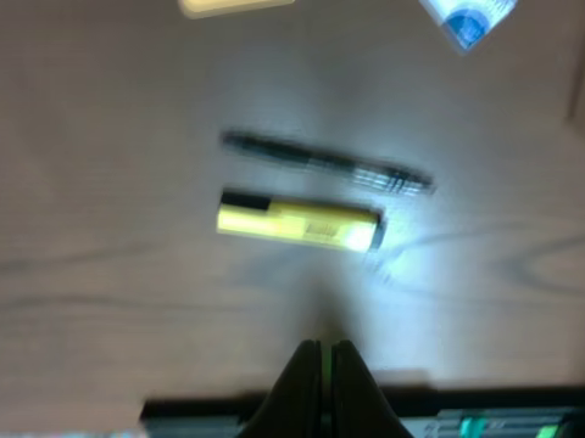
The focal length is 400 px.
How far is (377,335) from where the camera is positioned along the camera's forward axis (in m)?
0.35

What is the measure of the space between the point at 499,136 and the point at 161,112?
21.3 cm

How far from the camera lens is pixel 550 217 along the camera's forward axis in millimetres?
270

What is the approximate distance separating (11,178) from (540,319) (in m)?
0.43

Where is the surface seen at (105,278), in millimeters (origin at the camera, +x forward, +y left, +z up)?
(332, 151, -48)

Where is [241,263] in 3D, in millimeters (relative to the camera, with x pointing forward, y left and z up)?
(314, 39, -35)

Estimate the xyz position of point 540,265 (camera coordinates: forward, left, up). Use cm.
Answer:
(29.4, -19.5, -3.7)

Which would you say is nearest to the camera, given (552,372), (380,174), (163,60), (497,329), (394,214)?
(163,60)

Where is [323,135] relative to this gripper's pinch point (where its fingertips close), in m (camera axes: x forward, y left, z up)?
(0.156, -0.013, 0.087)

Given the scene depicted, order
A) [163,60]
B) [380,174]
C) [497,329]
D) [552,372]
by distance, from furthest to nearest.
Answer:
[552,372], [497,329], [380,174], [163,60]

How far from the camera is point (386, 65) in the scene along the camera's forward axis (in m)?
0.23

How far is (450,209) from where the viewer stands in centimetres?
27.3

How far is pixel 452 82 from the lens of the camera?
0.742 ft

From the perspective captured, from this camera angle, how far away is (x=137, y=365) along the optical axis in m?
0.39

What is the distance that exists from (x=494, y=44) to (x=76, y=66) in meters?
0.24

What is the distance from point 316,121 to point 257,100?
3.8cm

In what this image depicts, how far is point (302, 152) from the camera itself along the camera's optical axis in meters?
0.26

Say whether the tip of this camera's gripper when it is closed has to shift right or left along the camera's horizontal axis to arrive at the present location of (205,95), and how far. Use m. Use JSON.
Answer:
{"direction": "left", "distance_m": 0.059}

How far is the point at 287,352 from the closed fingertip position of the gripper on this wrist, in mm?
288

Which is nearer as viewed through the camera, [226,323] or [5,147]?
[5,147]

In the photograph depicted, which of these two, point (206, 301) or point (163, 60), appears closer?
point (163, 60)

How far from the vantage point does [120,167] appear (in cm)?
27.5

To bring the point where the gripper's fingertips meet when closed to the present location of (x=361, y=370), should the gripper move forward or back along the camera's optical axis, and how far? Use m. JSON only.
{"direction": "back", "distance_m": 0.020}

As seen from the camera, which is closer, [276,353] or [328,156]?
[328,156]

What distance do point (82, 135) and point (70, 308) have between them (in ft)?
0.55

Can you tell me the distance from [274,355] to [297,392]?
12.59 inches

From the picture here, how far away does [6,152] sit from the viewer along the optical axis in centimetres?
27.6
